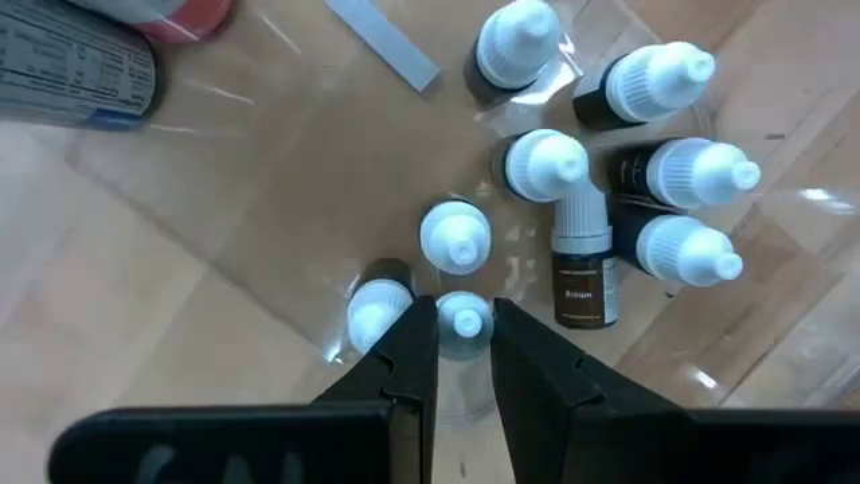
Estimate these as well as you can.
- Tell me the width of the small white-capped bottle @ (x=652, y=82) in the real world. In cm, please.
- ~1.8 cm.
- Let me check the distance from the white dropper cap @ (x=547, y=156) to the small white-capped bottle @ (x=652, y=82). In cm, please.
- ~3.0 cm.
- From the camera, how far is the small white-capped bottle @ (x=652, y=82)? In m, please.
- ~0.104 m.
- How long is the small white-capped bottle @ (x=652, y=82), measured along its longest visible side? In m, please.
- ~0.041 m.
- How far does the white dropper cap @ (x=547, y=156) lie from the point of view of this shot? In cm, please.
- ~10.8 cm.
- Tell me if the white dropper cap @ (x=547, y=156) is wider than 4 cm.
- No.
